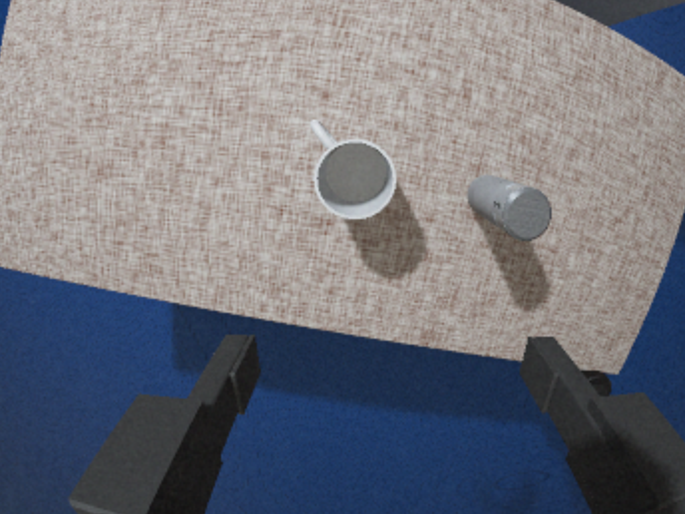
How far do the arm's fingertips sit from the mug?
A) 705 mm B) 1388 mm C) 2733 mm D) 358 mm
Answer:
D)
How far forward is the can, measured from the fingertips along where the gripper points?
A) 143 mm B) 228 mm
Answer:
B)
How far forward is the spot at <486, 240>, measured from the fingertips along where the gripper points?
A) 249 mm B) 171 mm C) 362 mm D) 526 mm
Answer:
C)
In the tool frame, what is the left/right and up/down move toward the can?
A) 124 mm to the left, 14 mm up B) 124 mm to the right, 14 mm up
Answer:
B)
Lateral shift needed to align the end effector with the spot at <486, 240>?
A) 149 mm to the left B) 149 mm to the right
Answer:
B)
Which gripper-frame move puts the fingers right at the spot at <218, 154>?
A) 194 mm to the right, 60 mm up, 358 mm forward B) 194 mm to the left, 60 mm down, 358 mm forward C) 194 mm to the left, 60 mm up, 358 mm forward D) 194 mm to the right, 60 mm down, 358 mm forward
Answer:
C)
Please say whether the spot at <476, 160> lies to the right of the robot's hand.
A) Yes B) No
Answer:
A)
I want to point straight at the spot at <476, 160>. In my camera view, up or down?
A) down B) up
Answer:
B)
